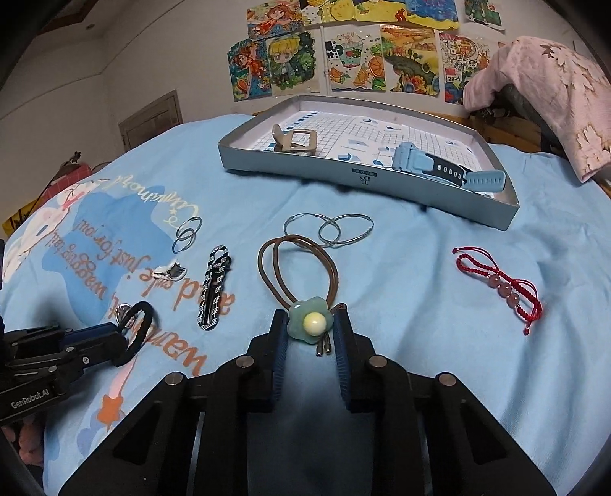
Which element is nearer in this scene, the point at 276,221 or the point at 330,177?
the point at 276,221

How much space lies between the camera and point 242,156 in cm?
24.7

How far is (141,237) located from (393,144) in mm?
336

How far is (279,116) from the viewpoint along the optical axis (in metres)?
0.358

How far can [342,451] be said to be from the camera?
7.1 cm

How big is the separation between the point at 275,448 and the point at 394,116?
467mm

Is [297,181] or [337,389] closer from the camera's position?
[337,389]

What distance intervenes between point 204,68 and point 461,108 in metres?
1.440

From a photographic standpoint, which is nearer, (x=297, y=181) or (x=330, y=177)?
(x=330, y=177)

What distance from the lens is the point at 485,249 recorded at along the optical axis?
147 millimetres

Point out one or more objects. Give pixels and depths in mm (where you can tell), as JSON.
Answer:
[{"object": "flower hair tie", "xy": [308, 322]}, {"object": "tray", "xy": [382, 179], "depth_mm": 202}]

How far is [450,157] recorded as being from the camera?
0.890ft

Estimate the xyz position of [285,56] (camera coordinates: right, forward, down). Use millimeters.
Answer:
(-110, 858, -1014)

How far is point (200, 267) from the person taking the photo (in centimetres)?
15.8

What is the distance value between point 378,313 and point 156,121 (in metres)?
2.007

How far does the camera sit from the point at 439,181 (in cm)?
17.8

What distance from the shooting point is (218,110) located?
3.789ft

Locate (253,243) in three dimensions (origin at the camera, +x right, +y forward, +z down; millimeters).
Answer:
(-41, 175, -11)
